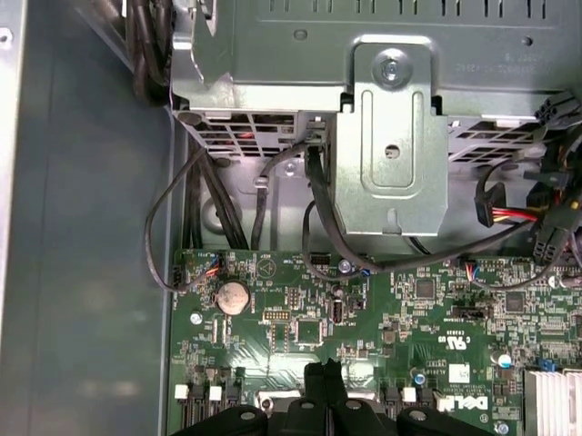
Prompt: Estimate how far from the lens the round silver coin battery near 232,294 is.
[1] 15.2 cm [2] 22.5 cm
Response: [2]

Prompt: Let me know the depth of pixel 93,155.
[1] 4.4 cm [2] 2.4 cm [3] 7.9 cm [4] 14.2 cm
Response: [4]

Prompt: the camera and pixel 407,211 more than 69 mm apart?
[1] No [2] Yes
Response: [2]

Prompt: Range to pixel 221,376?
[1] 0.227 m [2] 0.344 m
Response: [1]

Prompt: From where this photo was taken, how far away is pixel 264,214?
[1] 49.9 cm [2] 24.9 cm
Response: [2]

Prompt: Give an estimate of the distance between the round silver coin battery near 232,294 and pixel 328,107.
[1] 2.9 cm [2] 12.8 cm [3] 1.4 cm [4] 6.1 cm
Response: [2]

